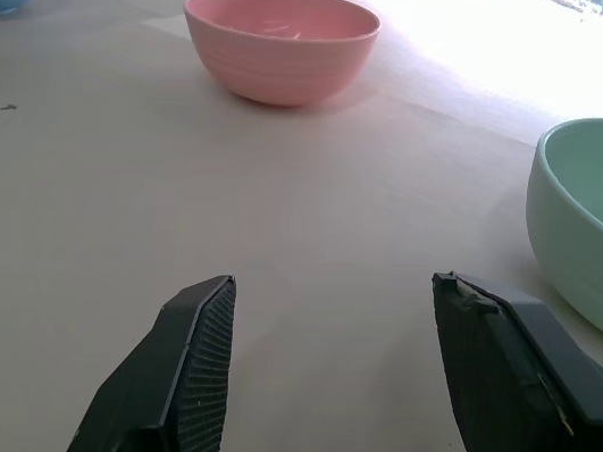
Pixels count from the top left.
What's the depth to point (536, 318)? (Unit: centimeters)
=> Approximately 7.0 cm.
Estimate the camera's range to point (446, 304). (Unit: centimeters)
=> Estimated at 9.2 cm.
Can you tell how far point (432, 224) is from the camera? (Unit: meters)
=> Estimated at 0.225 m.
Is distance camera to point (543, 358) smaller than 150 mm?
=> yes
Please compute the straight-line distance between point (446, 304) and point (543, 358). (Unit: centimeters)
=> 2.9 cm
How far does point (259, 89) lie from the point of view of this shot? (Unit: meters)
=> Depth: 0.289 m.
